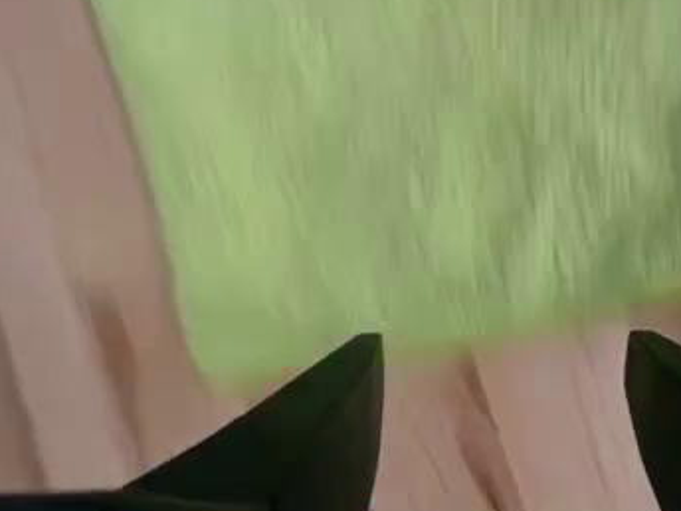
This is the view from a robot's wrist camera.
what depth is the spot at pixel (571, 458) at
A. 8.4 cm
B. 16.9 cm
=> B. 16.9 cm
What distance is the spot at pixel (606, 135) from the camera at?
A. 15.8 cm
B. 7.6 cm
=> A. 15.8 cm
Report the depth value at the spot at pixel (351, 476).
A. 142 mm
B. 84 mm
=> B. 84 mm
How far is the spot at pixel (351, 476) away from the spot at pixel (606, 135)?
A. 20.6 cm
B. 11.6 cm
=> B. 11.6 cm
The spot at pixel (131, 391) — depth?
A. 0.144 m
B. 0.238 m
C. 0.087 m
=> B. 0.238 m
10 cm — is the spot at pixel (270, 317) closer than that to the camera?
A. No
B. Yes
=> A. No
